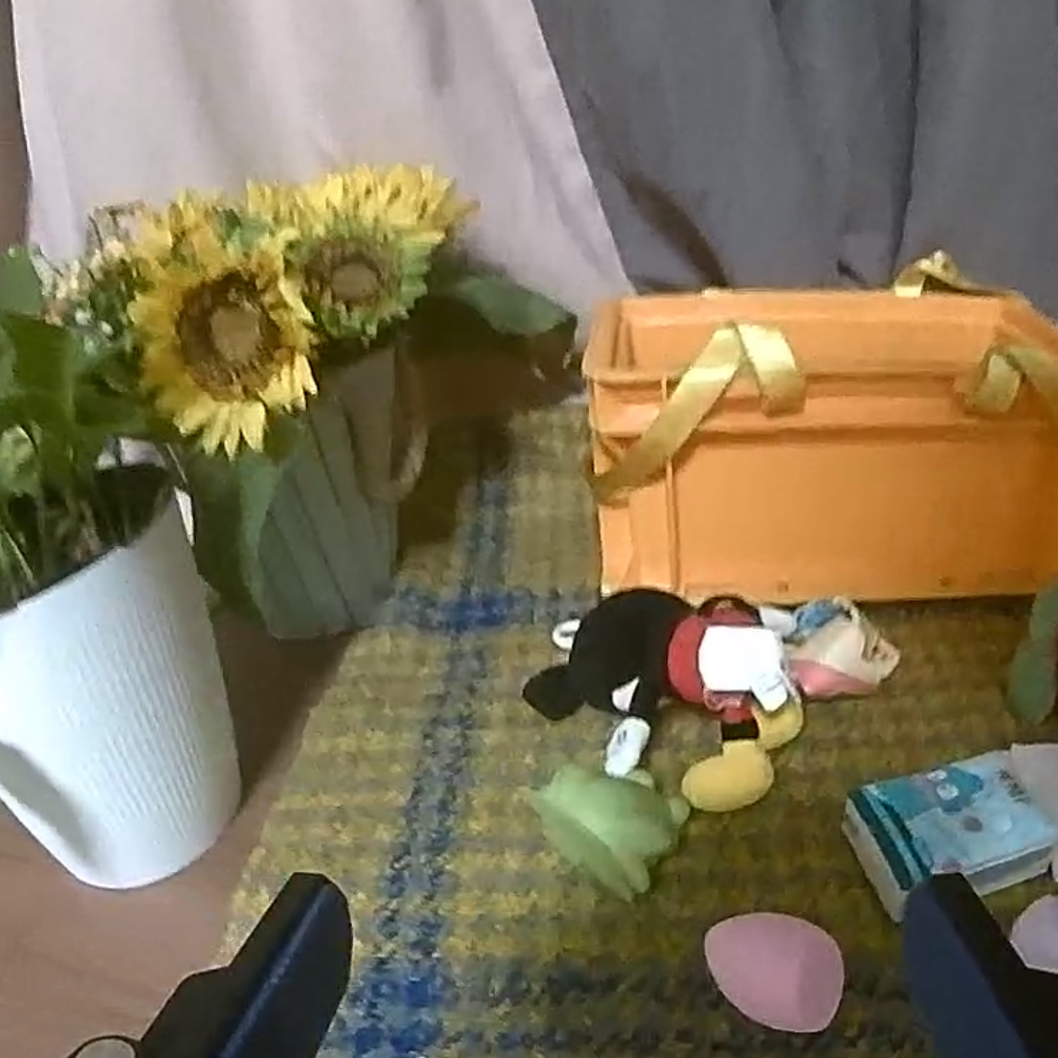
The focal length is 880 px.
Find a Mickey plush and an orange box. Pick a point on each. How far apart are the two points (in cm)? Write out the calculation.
Mickey plush: pixel (646, 646), depth ≈ 37.9 cm
Orange box: pixel (877, 492), depth ≈ 44.8 cm
Difference in the image plane ≈ 14.9 cm
Depth difference = 44.8 − 37.9 = 6.9 cm
Distance = √(difference in the image plane² + depth difference²) = √(14.9² + 6.9²) = 16.4 cm
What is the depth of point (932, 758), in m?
0.38
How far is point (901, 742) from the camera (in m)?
0.39
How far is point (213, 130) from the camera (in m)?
0.45
